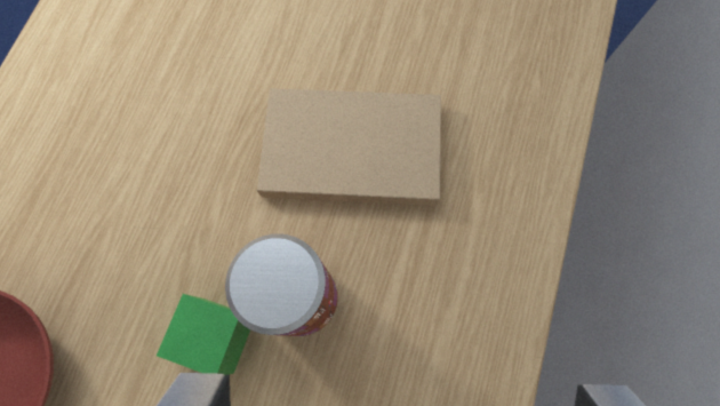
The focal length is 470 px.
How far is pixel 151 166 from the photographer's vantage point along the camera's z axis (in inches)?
18.27

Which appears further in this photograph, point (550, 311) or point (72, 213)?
point (72, 213)

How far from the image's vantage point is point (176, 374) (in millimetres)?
410

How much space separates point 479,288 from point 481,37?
26.0 centimetres

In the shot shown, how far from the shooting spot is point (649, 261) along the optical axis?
2.451ft

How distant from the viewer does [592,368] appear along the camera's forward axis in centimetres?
82.9

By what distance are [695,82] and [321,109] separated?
67.2 centimetres

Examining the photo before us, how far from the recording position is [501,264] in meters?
0.428

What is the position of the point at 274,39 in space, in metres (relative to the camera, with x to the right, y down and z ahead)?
(-0.090, -0.173, 0.500)

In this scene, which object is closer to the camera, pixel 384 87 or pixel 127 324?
pixel 127 324

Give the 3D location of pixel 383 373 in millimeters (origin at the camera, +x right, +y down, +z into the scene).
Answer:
(20, 146, 405)

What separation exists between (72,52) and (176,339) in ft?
1.113

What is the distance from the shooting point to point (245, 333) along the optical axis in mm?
404

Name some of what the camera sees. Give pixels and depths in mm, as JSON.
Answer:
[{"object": "can", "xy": [280, 287], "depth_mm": 307}, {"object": "block", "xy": [204, 336], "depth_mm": 369}]

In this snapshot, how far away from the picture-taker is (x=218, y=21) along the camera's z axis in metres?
0.509

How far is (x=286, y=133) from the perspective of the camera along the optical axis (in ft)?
1.463

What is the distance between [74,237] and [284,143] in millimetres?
216

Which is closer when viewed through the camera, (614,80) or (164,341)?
(164,341)
